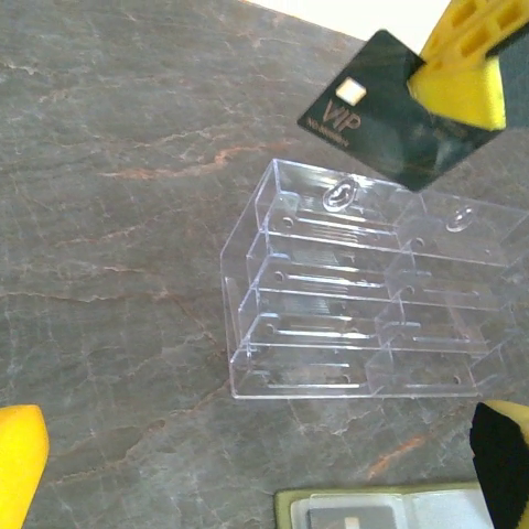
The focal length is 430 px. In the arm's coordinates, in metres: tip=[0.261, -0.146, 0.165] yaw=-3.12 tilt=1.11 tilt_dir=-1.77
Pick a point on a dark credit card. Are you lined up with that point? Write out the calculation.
Dark credit card: pixel (367, 115)
Spot straight below the gripper: (135, 504)
Error right in the image ≈ 0.056 m
Error up in the image ≈ 0.141 m
Image right, in the arm's axes = (cos(yaw), sin(yaw)) = (cos(-3.12), sin(-3.12)) = (-1.000, -0.022)
Image up, in the arm's axes = (-sin(yaw), cos(yaw)) = (0.022, -1.000)
Move = error right × image right + error up × image up = 0.056 × (-1.000, -0.022) + 0.141 × (0.022, -1.000) = (-0.053, -0.142) m
Goal = tip + move = (0.261, -0.146) + (-0.053, -0.142) = (0.208, -0.288) m
Distance to move = √((-0.053)² + (-0.142)²) = 0.152 m
Lined up (within 0.02 m)? 0.152 ≥ 0.02, so no
